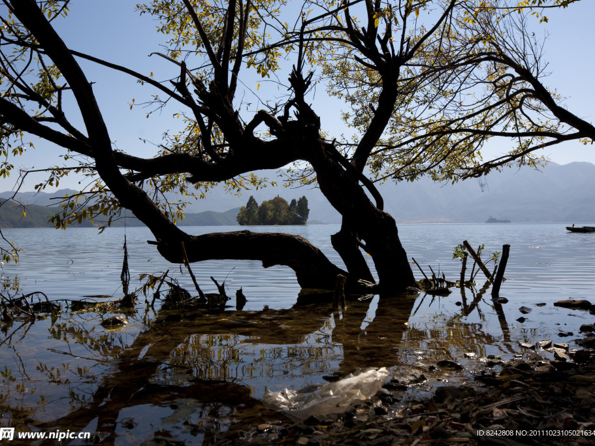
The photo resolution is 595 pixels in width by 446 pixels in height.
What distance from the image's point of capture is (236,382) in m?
5.21

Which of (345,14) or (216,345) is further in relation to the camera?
(345,14)

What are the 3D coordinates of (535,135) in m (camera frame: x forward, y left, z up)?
(10.43, -6.01, 2.21)

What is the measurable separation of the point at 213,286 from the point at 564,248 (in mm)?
34806

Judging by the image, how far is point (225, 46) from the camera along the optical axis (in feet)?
31.5

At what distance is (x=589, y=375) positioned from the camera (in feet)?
16.0

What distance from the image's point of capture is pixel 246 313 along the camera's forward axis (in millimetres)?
10523

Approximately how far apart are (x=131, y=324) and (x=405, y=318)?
6176 millimetres

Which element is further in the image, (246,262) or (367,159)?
(246,262)

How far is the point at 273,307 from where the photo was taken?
11.6 meters

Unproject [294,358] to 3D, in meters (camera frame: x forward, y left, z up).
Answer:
(6.27, 0.04, -2.08)

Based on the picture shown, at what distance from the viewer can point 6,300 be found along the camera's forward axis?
10025 mm

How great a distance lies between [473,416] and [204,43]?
9.25 meters

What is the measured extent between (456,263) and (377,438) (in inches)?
898

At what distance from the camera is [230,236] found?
12.1 metres

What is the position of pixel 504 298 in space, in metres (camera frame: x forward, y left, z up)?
(11.88, -5.95, -2.16)

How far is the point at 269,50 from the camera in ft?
38.7

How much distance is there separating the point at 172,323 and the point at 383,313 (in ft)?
16.3

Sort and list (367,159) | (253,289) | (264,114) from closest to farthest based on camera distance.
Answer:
(264,114) < (367,159) < (253,289)

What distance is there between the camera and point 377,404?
4325 mm

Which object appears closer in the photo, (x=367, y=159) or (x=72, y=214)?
(x=72, y=214)

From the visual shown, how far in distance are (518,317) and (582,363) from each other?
3831 millimetres

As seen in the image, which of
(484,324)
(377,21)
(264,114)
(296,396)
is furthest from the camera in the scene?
(264,114)
